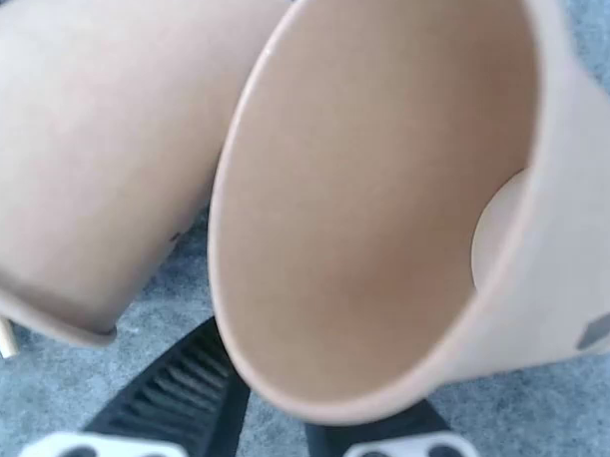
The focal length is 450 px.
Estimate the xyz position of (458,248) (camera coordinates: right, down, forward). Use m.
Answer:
(0.051, 0.007, 0.148)

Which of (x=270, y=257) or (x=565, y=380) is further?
(x=565, y=380)

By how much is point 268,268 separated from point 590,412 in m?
0.110

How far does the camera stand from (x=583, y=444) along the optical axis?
5.32 inches

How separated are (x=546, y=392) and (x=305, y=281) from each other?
0.085 meters

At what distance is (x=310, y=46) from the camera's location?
10.7cm

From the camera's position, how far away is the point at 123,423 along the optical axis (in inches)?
3.17

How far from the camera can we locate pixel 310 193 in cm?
11.6

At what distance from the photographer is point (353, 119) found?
126mm

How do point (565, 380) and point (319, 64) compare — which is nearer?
point (319, 64)

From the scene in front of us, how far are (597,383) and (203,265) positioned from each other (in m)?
0.132

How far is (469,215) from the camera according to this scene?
14.7 cm

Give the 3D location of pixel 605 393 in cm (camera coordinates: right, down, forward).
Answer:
(9.3, 5.1, 13.8)

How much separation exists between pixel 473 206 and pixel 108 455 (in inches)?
4.81

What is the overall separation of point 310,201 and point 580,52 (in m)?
0.108

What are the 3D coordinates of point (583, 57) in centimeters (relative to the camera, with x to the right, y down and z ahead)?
(9.2, -5.6, 14.8)

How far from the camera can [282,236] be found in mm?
113

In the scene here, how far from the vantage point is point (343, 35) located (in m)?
0.106

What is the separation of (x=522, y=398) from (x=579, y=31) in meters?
0.120

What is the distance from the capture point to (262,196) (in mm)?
111
